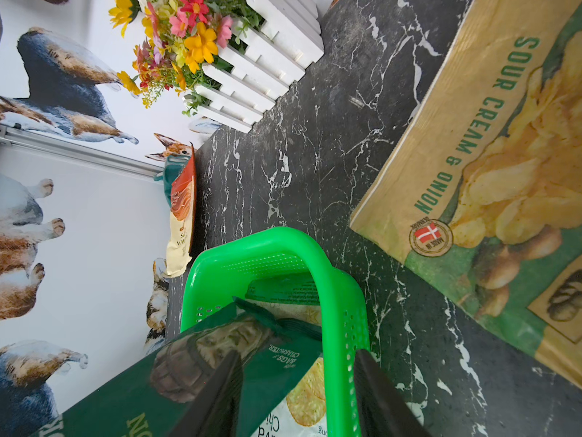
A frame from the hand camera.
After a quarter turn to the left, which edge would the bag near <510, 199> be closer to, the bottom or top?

top

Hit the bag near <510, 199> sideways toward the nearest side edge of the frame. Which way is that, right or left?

right

